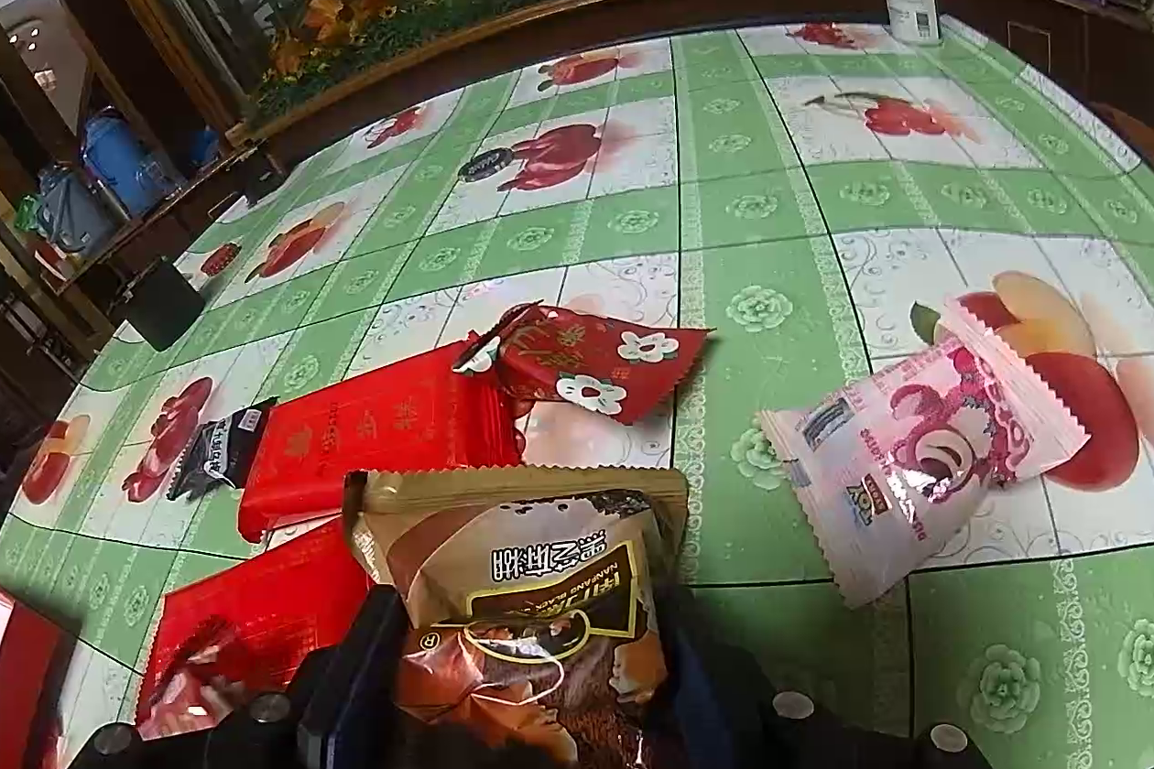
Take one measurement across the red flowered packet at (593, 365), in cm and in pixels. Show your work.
True span ~ 6.7 cm
Opposite edges: (466, 345), (685, 380)
Span in pixels = sqrt((685 - 466)**2 + (380 - 345)**2) = 222 px
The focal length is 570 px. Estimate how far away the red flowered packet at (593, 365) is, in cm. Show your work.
Distance = focal length * true span / span in pixels = 570 * 6.7 / 222 = 17.2 cm
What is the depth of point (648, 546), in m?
0.104
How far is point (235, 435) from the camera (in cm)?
21.5
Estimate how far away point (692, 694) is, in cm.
8.3
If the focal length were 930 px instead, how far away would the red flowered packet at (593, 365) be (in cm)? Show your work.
Distance = focal length * true span / span in pixels = 930 * 6.7 / 222 = 28.1 cm
